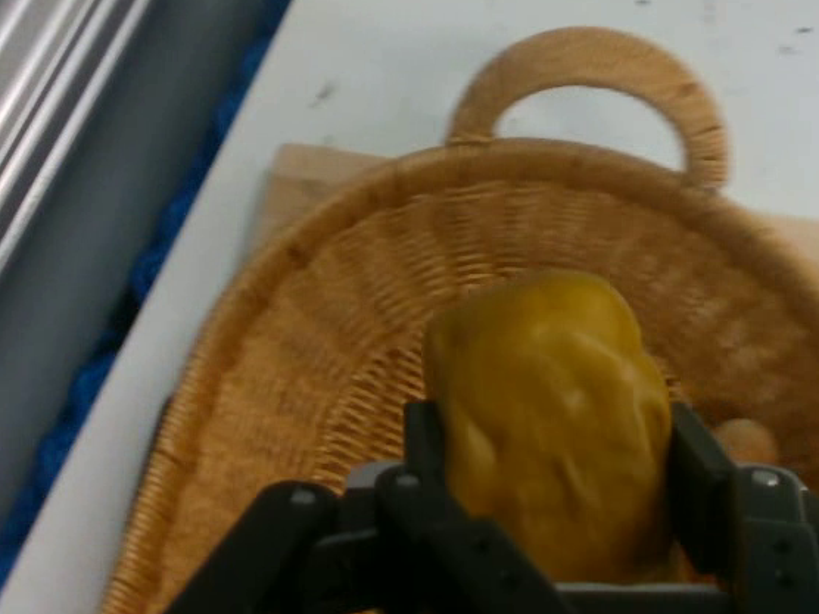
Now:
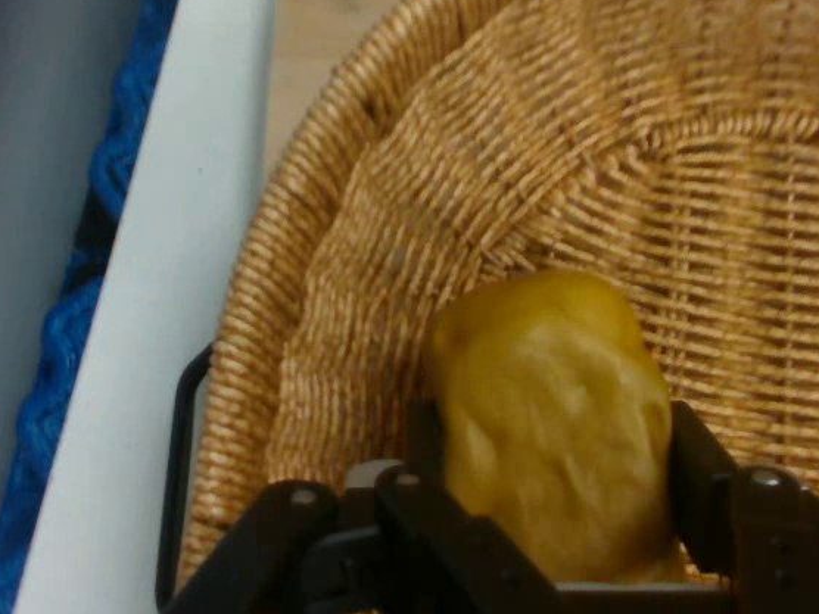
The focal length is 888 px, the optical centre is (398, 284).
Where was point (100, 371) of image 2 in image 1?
[115, 390]
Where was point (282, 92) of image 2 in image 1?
[263, 234]
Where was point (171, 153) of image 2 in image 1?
[188, 261]
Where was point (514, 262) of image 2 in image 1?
[380, 359]
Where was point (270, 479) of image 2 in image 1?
[200, 449]
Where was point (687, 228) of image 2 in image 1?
hidden
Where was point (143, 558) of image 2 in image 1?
[117, 512]
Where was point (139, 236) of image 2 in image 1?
[157, 309]
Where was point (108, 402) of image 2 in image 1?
[115, 410]
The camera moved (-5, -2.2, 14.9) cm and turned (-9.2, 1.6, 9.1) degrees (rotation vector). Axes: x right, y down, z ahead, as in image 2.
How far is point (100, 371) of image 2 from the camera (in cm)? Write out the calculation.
Same point in image 1: (115, 390)
Lens distortion: small
Corrected for the turn = (115, 390) rotated by (9.2, -1.6, -9.1) degrees = (100, 293)
Shift in y = 293 - 371 = -78 px
Pixels from centre = 293 - 284 = 9 px
Depth = (focal length * move down - pixels from centre * move ahead) / shift = (888 * (-2.2) - 9 * 14.9) / (-78) = (-1953.6 - 134.1) / (-78) = -2087.7 / (-78) = 26.8 cm
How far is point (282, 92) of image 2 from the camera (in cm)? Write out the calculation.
Same point in image 1: (263, 234)
Lens distortion: small
Corrected for the turn = (263, 234) rotated by (9.2, -1.6, -9.1) degrees = (217, 113)
Shift in x = 217 - 282 = -65 px
Pixels from centre = 217 - 398 = -181 px
Depth = (focal length * move right - pixels from centre * move ahead) / shift = (888 * (-5) - (-181) * 14.9) / (-65) = (-4440 - (-2696.9)) / (-65) = -1743.1 / (-65) = 26.8 cm
